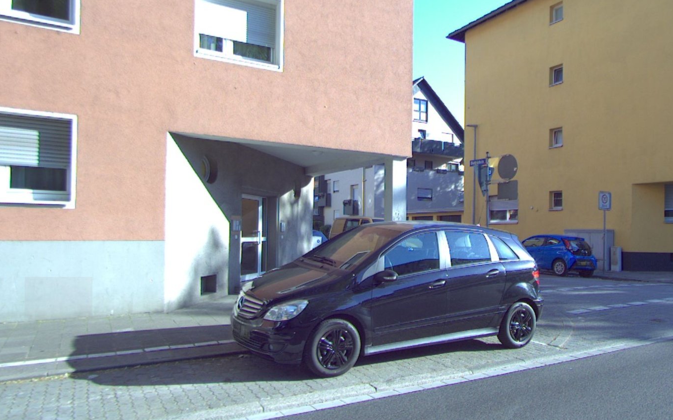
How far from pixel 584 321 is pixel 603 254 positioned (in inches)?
522

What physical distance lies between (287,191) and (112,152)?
19.3 feet

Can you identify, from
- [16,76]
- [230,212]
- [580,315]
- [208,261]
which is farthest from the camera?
[230,212]

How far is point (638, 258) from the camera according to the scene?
737 inches

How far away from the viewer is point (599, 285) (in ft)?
42.3

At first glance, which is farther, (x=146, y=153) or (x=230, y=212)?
(x=230, y=212)

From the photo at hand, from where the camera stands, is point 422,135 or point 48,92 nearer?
point 48,92

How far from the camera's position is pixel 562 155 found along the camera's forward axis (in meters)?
21.7

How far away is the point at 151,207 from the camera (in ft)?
27.3

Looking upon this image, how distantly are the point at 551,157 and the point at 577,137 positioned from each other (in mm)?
1488

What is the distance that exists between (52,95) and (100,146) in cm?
95

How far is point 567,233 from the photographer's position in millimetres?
17132

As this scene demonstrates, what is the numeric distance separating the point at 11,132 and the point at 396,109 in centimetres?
701

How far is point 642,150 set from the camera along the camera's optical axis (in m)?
18.5

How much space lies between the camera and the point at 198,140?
9.47m

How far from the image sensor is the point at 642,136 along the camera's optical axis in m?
18.5

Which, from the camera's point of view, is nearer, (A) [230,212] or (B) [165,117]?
(B) [165,117]

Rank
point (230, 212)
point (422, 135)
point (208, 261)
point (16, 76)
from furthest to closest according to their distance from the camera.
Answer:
point (422, 135) > point (230, 212) > point (208, 261) > point (16, 76)

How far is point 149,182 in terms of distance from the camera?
8.29m

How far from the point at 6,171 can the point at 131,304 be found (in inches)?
107

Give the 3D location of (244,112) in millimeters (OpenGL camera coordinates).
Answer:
(-1678, 1725, -9056)

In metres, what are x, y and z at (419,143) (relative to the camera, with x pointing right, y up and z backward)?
(7.54, 5.73, -43.76)

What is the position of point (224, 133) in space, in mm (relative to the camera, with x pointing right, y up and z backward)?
(-2020, 1333, -8946)
